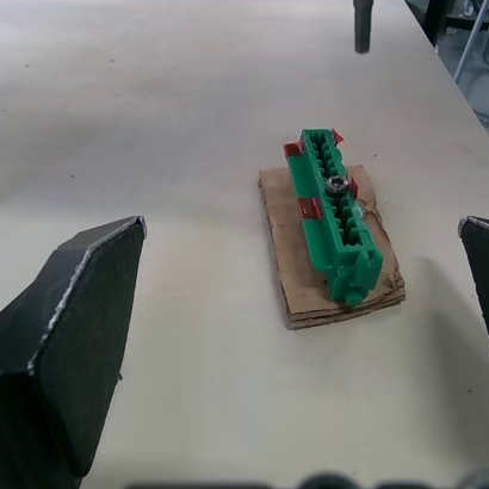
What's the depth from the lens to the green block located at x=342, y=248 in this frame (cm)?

roughly 9.6 cm

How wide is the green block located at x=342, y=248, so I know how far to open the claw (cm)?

roughly 1.4 cm

